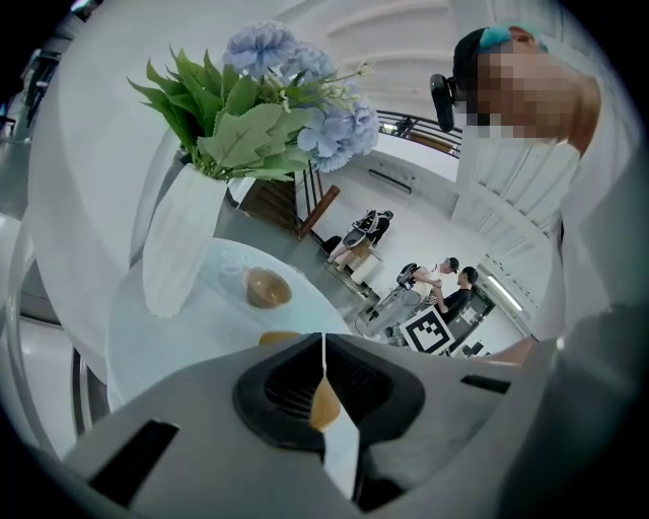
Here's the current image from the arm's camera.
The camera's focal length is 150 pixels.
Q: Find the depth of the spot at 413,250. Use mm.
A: 2751 millimeters.
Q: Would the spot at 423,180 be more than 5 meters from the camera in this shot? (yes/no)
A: No.
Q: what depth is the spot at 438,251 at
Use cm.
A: 250.7 centimeters.
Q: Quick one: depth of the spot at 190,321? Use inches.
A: 7.5 inches.
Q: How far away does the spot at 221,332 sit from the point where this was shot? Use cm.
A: 21.9 centimeters.
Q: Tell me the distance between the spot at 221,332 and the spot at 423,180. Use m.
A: 3.394 meters.
